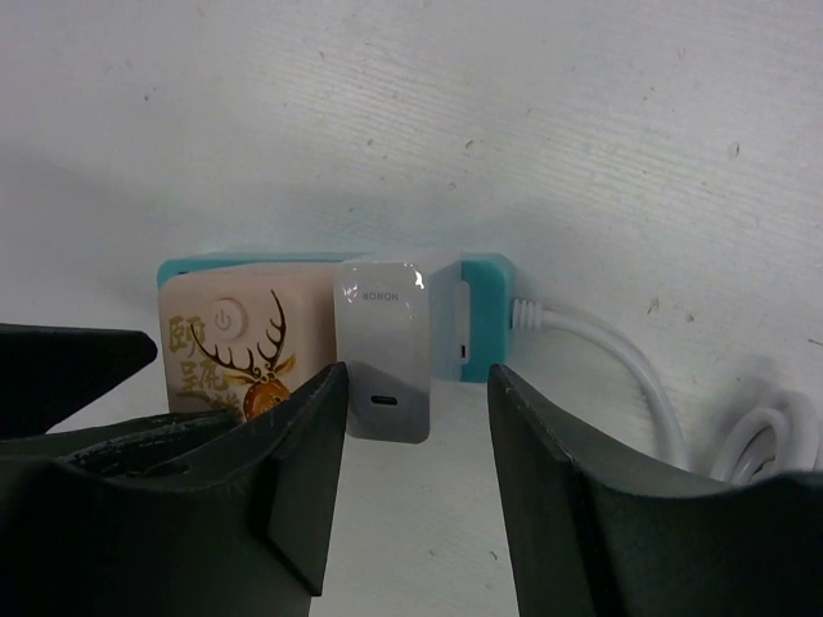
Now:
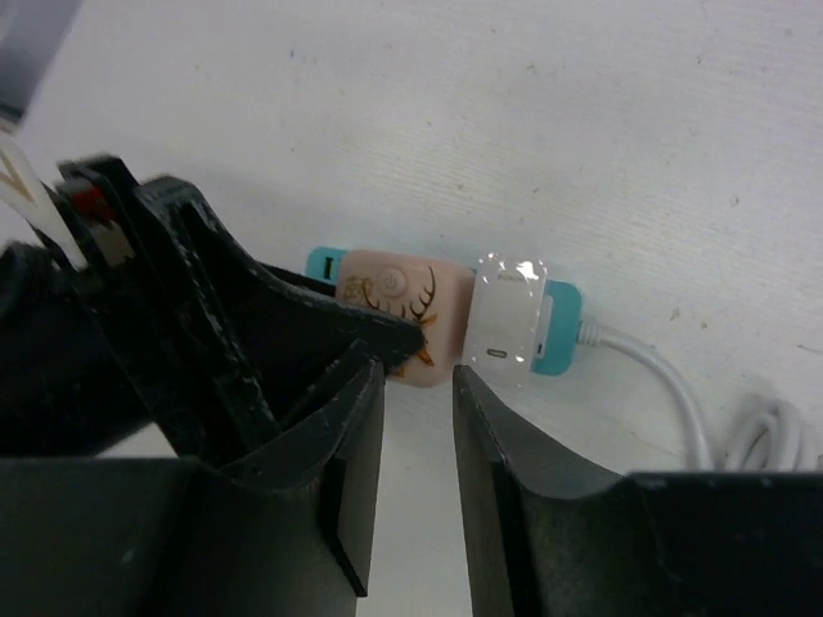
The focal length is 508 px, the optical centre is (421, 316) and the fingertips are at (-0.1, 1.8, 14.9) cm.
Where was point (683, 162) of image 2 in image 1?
[666, 96]
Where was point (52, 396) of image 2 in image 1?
out of view
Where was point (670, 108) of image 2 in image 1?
[648, 17]
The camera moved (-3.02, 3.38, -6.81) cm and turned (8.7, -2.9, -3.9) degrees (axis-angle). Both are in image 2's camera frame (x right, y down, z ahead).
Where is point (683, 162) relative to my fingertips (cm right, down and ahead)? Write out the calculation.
In image 1: (666, 96)
Lens distortion: small
Corrected for the turn = (666, 96) rotated by (-8.7, 2.9, 3.9) degrees = (697, 195)
Parallax in y = 195 − 162 = 33 px
Pixels from centre = 195 − 316 = -121 px
Depth = (focal length × move down − pixels from centre × move ahead) / parallax = (508 × 3.38 − (-121) × (-6.81)) / 33 = (1717.04 − 824.01) / 33 = 893.03 / 33 = 27.1 cm
Right of the camera ≈ 14.1 cm
Down from the camera ≈ -8.4 cm
From the fingertips = (right, down, depth) − fingertips = (14.1, -8.4, 27.1) − (-0.1, 1.8, 14.9) = (14.2, -10.2, 12.2) cm
Between the fingers? no
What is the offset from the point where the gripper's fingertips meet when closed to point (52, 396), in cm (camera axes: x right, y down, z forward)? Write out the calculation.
In image 1: out of view, so can't triangulate
Depth by eye ≈ 13.0 cm
Right of the camera ≈ -9.6 cm
Down from the camera ≈ 2.1 cm
From the fingertips = (right, down, depth) − fingertips = (-9.6, 2.1, 13.0) − (-0.1, 1.8, 14.9) = (-9.5, 0.3, -1.9) cm
Between the fingers? no
